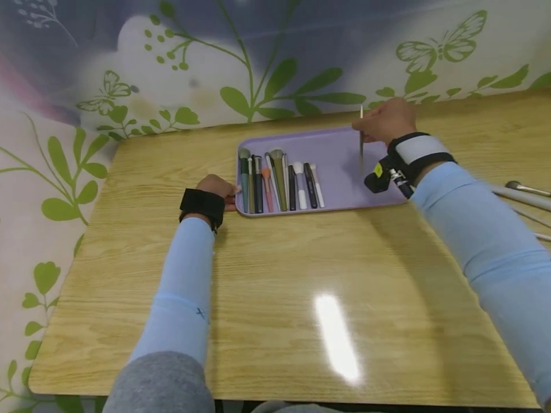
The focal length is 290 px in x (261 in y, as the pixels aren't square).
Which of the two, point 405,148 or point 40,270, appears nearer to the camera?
point 405,148

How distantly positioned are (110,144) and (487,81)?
751 millimetres

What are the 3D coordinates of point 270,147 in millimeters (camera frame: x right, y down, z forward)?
(-12, -137, 605)

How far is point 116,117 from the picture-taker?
24.16 inches

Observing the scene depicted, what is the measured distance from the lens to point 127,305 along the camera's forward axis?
1.463 ft

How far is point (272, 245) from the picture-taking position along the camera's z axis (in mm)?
489

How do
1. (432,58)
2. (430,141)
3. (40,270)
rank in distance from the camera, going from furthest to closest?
(432,58)
(40,270)
(430,141)

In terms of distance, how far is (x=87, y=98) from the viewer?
1.726 ft

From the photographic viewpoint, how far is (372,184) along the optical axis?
430 mm

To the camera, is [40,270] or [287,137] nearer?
[40,270]

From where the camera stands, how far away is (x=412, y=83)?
542mm

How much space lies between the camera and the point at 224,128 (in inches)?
26.75

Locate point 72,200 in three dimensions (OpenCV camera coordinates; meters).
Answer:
(-0.374, -0.011, 0.494)

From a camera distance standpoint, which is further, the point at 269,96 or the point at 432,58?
the point at 269,96

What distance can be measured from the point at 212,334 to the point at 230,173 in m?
0.333

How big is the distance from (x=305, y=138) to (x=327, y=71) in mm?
142

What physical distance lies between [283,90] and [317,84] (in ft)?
0.211

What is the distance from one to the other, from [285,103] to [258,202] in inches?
9.36

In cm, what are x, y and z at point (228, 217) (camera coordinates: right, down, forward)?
(-8.6, 2.3, 52.3)

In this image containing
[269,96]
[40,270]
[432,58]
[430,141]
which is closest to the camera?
[430,141]

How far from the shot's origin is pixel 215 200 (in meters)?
0.432

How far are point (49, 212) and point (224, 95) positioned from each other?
39.7 centimetres

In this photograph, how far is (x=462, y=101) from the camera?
0.644 metres
